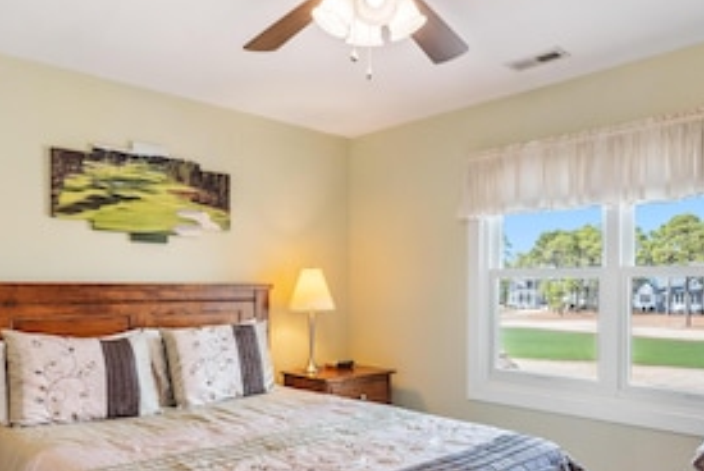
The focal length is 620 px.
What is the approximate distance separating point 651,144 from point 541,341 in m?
1.24

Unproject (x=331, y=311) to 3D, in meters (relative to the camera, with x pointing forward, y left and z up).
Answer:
(4.36, 0.13, -0.56)

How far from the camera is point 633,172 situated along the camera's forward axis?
120 inches

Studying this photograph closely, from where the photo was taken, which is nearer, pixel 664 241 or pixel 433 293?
pixel 664 241

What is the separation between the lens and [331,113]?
4.12m

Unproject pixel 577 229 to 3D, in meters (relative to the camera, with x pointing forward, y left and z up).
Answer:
(3.43, -1.27, 0.01)

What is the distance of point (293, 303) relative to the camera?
3.97 m

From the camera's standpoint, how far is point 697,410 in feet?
9.18

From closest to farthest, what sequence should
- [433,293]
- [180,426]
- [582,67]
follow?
[180,426] → [582,67] → [433,293]

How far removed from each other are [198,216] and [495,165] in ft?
5.87

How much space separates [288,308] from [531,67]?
2.12 meters

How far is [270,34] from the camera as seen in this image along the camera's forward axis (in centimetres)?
225

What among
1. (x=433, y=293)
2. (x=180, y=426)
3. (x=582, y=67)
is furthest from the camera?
(x=433, y=293)

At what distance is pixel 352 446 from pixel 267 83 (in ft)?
6.90

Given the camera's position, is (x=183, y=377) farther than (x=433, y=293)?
No

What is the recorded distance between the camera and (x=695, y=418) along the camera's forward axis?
277 cm

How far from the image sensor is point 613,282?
3.20 meters

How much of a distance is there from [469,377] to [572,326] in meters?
0.70

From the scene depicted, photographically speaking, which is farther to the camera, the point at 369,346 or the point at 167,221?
the point at 369,346

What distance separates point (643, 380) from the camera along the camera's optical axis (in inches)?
120

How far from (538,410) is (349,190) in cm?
213

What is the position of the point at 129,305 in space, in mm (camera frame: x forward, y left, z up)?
(3396, 1188, -405)

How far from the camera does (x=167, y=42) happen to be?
303cm
